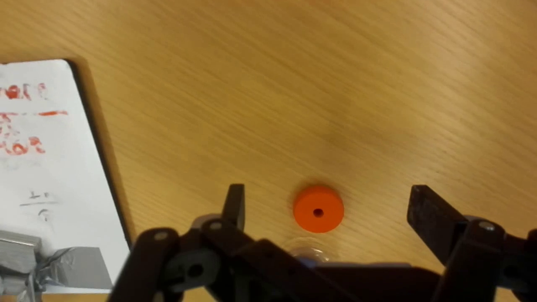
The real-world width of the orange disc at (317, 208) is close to 3.6 centimetres.
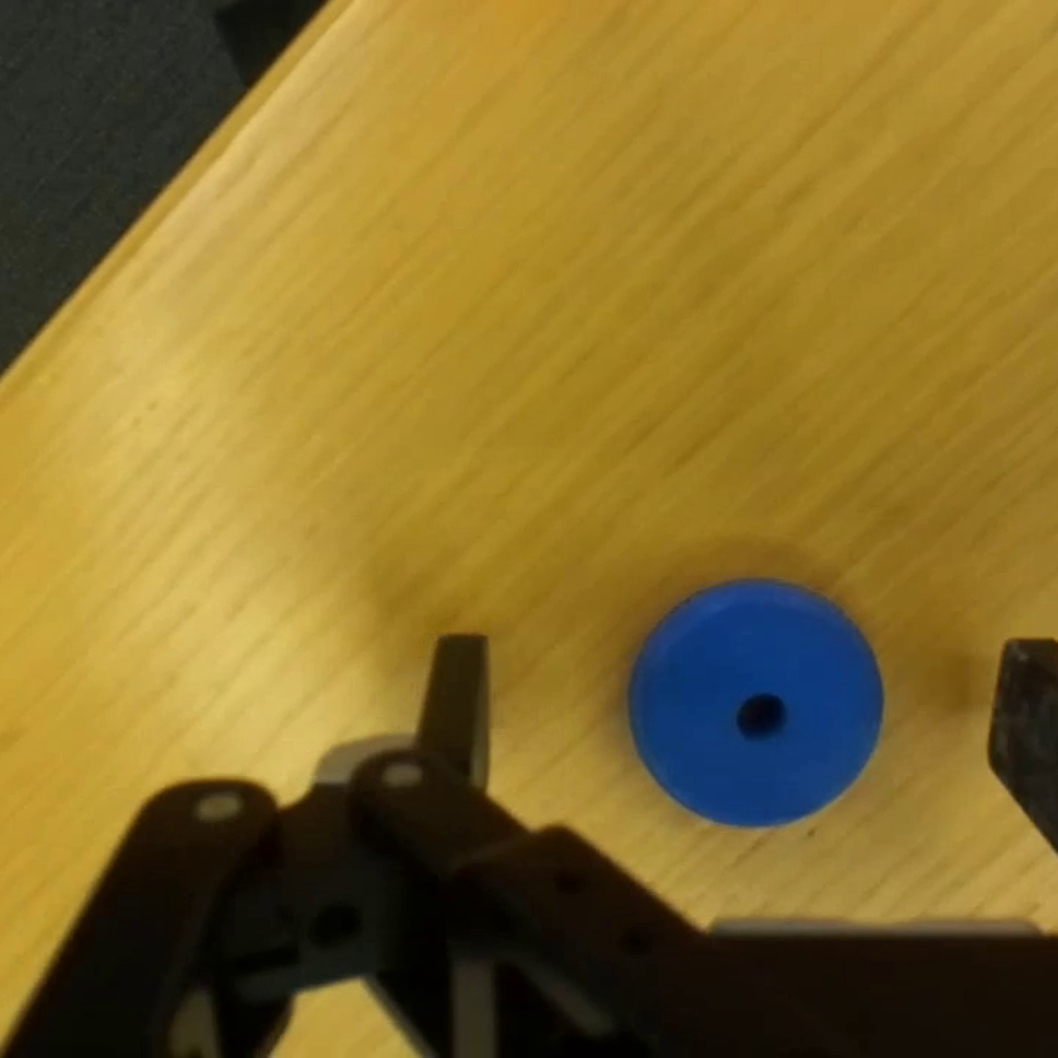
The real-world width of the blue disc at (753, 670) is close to 3.7 centimetres.
